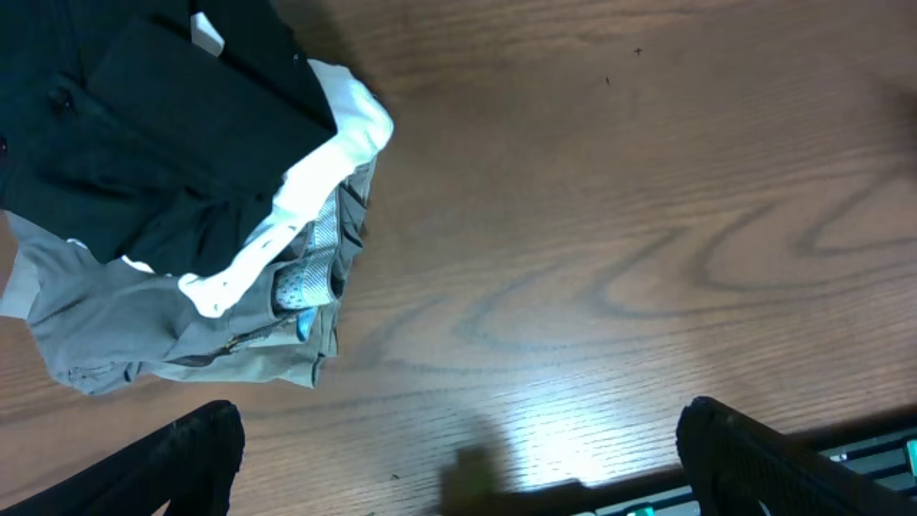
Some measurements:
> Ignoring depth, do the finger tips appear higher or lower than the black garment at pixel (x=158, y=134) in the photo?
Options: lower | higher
lower
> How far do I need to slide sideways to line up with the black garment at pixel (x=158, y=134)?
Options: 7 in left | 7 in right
7 in left
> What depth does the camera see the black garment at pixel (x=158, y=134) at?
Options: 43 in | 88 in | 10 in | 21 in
10 in
